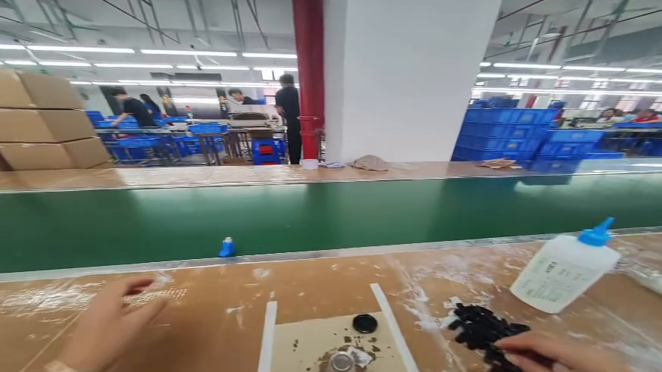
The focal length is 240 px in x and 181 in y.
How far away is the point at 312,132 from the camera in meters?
1.98

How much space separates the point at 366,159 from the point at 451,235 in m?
0.96

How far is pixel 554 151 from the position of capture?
1.94 m

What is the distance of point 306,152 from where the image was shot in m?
2.07

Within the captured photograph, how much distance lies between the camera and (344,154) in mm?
1417

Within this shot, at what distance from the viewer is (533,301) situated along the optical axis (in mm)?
344

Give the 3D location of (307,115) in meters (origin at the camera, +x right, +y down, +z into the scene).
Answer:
(-0.174, -0.673, 1.961)

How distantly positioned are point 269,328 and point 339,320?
0.10 m

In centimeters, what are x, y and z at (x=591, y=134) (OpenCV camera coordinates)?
(195.0, -50.4, 188.2)

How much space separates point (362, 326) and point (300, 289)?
0.13 metres

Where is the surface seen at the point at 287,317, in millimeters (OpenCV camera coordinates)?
(-66, 260, 323)

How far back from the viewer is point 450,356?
261mm

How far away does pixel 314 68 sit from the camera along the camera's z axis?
1.89 metres

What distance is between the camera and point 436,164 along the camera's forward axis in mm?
1456

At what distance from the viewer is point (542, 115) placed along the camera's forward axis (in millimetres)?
1702

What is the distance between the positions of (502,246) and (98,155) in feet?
8.32
